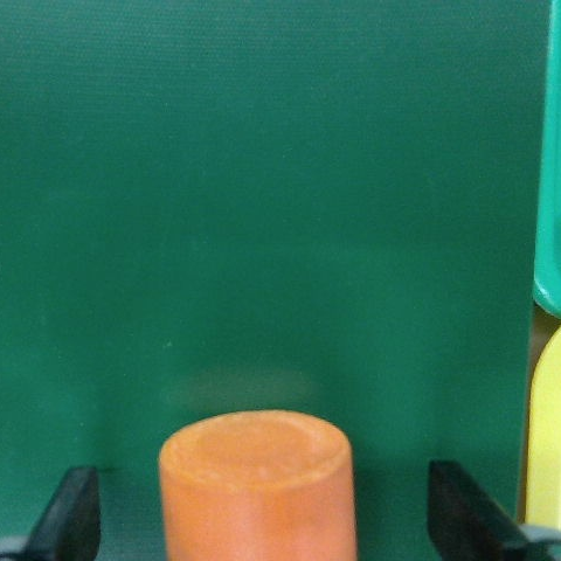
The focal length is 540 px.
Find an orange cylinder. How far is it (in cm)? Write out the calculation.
Position in the image: (257, 482)
Edge pixels: (161, 485), (352, 485)
Size in the image = 352 − 161 = 191 px
Real size ≈ 4.6 cm
Depth = focal length × real size / size in the image = 540 × 4.6 / 191 = 13.0 cm
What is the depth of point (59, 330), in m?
0.14
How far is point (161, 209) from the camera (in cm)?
14.0
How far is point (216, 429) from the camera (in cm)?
14.1
